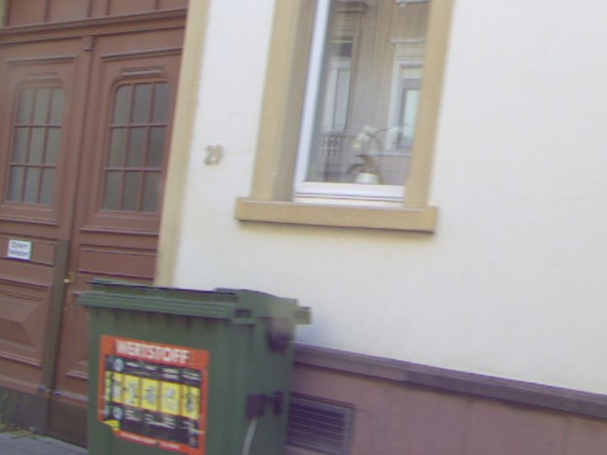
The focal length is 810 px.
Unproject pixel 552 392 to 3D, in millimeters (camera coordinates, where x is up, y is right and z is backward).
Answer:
(-832, 1312, -4105)

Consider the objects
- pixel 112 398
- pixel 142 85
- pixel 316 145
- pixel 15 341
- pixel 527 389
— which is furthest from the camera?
pixel 15 341

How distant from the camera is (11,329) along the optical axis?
7.38 m

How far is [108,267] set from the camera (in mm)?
6716

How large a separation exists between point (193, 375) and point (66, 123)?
3525 mm

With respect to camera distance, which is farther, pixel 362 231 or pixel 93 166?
pixel 93 166

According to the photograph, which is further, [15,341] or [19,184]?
[19,184]

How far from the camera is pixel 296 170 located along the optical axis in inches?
222

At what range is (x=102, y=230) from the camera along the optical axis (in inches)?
267

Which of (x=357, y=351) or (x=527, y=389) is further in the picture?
(x=357, y=351)

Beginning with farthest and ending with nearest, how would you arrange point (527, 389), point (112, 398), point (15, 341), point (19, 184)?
point (19, 184)
point (15, 341)
point (112, 398)
point (527, 389)

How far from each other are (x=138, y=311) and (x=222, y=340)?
60cm

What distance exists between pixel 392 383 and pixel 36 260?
3.89 m

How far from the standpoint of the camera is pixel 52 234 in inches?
284

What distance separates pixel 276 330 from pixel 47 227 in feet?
11.3

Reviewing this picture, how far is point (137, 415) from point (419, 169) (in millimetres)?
2161

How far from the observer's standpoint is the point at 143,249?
650 cm

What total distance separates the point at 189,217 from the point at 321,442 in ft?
6.23

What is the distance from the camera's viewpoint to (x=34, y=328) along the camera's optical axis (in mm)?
7207

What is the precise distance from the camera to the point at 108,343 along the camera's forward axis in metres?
4.91

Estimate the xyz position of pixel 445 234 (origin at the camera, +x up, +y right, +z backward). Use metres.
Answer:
(-0.04, 0.84, -4.70)

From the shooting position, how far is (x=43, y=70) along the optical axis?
24.8 ft

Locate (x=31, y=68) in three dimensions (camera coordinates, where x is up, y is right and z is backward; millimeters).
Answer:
(1327, -2387, -7690)
